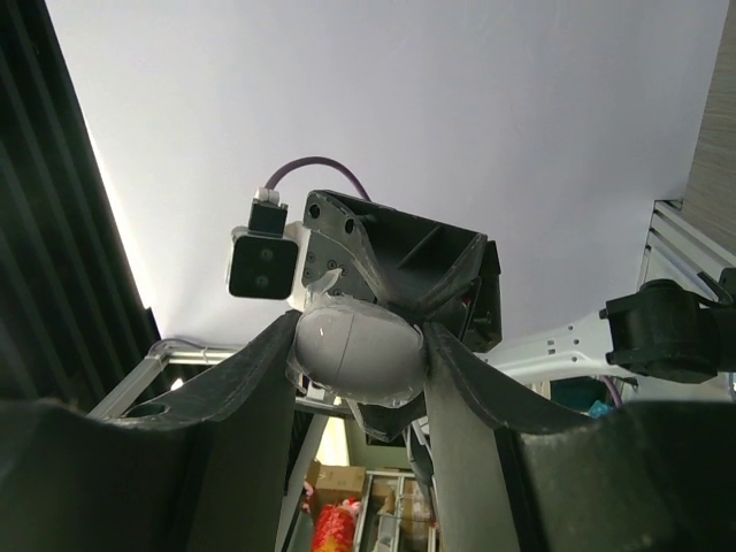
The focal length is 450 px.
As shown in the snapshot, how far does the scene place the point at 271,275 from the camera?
0.952 ft

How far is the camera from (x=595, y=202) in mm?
695

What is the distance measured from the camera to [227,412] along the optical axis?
7.1 cm

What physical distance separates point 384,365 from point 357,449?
4.502 metres

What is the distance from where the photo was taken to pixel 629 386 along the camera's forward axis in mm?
778

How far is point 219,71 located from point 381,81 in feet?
0.822

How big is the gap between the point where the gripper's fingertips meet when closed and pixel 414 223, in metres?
0.100

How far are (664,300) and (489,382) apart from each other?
415 mm

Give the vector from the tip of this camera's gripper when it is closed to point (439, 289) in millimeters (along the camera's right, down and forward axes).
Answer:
(31, -12, 30)

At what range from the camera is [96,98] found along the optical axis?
2.398 feet

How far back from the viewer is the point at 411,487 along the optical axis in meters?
3.710

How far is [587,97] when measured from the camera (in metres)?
0.631

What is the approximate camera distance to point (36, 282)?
1.788 meters

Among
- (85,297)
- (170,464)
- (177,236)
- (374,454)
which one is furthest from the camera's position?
(374,454)

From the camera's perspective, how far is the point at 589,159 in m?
0.668

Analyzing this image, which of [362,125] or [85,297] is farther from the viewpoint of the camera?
[85,297]

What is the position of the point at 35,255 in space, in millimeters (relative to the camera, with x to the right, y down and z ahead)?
(-1335, -78, 1776)

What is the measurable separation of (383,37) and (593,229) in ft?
1.431

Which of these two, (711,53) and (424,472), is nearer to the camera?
(711,53)

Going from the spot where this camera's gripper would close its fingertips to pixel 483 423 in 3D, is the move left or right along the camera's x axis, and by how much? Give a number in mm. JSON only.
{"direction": "right", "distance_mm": 21}

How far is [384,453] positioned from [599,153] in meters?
4.063

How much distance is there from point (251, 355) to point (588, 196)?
70.8 centimetres

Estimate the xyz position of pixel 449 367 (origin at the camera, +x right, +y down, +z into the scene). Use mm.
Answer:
(18, 21, 101)

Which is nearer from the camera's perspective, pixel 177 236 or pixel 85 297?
pixel 177 236

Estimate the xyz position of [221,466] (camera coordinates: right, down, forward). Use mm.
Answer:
(-22, 29, 67)

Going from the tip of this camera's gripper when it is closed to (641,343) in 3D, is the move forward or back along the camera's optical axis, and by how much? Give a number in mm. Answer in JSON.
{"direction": "forward", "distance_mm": 269}

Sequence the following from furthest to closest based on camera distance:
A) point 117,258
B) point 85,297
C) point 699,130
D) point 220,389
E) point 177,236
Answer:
point 117,258 > point 85,297 > point 177,236 > point 699,130 > point 220,389
